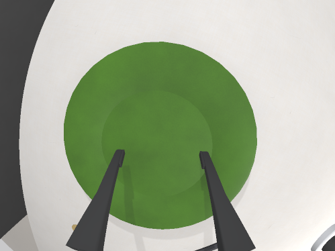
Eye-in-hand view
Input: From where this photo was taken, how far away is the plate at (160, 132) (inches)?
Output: 5.6 in.
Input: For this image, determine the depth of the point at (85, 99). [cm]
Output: 13.3 cm.
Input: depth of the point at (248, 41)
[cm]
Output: 12.6 cm.
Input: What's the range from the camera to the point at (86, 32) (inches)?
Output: 5.2 in.
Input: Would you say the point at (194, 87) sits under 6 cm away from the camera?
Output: No.
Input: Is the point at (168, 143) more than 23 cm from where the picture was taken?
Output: No.
